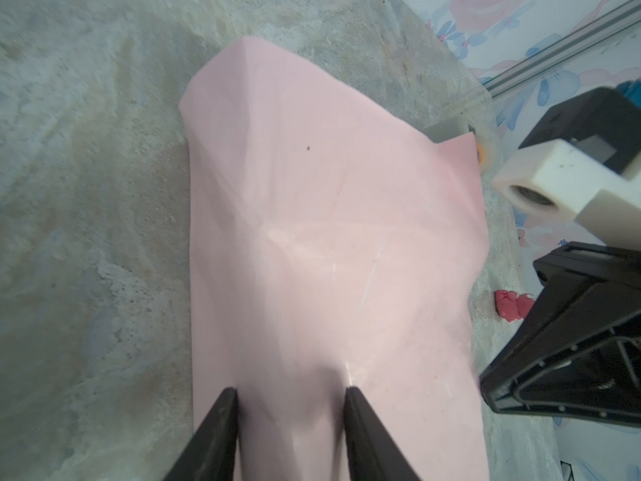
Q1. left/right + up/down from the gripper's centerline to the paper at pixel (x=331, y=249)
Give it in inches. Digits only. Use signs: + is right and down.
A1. [0.5, -1.8]

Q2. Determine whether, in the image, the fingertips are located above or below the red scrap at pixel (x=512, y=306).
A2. below

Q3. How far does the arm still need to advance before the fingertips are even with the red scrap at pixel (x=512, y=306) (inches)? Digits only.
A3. 9.9

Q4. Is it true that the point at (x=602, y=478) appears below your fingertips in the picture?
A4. yes

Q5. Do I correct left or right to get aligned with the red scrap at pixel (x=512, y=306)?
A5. right

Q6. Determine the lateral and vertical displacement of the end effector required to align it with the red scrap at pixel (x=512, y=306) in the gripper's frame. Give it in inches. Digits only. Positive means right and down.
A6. [12.8, 6.4]

